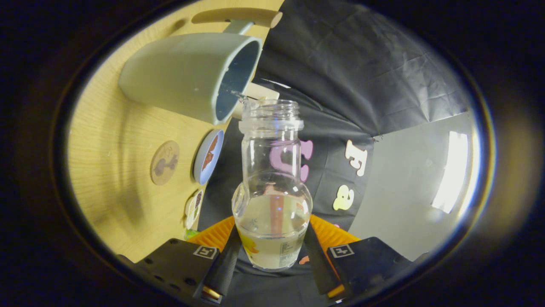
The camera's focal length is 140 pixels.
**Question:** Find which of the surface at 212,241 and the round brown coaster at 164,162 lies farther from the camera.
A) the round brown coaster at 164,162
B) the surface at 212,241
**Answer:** A) the round brown coaster at 164,162

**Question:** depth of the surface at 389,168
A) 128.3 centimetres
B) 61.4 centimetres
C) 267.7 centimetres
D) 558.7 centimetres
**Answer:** A) 128.3 centimetres

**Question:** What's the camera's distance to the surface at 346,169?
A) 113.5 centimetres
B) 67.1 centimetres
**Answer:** A) 113.5 centimetres

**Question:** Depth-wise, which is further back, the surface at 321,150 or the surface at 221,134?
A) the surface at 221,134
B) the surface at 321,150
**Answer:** B) the surface at 321,150

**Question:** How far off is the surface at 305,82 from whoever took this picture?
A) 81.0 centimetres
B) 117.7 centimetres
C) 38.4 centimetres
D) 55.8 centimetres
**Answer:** A) 81.0 centimetres

